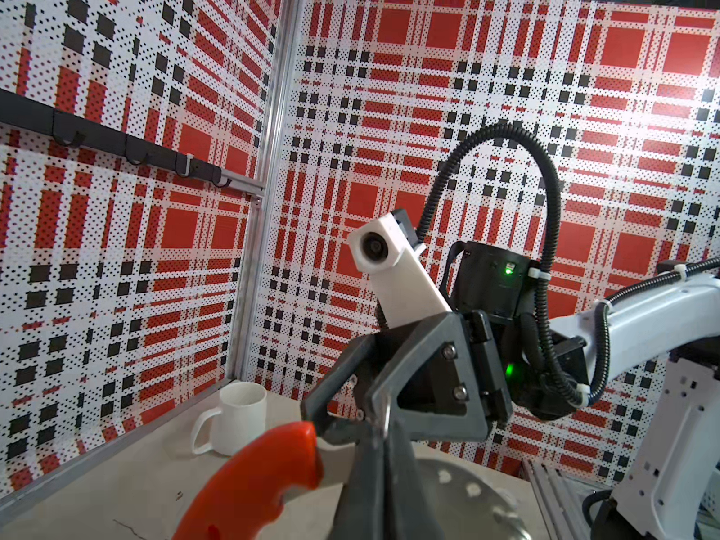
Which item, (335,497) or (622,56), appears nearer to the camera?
(335,497)

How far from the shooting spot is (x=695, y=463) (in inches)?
11.73

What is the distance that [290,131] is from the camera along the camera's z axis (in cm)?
77.2

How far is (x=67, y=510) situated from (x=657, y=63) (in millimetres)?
1175

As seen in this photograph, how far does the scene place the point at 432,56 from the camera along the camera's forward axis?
2.181 ft

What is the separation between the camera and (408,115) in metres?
0.688

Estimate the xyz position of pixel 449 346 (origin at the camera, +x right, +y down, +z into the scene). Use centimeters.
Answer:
(5.2, 4.1, 17.1)

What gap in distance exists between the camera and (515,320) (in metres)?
0.247

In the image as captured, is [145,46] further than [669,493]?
Yes

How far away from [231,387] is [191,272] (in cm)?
23.9

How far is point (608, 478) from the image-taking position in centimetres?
62.1

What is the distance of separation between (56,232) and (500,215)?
743 mm

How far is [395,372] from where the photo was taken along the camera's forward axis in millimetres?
140

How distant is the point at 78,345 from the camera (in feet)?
1.643

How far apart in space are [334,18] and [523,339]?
798 millimetres

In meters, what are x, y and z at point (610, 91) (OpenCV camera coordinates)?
(0.509, -0.338, 0.572)

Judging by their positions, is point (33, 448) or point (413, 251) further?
point (33, 448)

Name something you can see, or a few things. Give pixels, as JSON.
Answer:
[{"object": "red bar", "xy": [263, 477]}]
